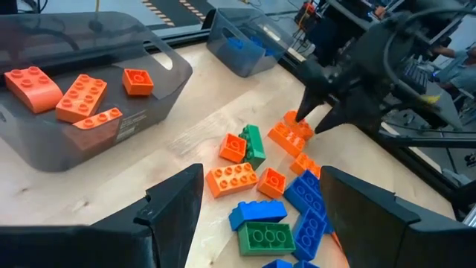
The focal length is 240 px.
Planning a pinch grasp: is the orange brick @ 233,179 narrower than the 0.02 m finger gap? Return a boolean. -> false
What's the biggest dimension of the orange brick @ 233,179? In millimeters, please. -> 66 mm
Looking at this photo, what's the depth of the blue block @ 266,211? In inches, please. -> 11.4 in
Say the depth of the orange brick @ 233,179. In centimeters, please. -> 31.4 cm
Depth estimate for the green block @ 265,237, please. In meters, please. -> 0.278 m
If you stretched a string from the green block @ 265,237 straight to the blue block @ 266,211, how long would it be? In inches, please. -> 1.2 in
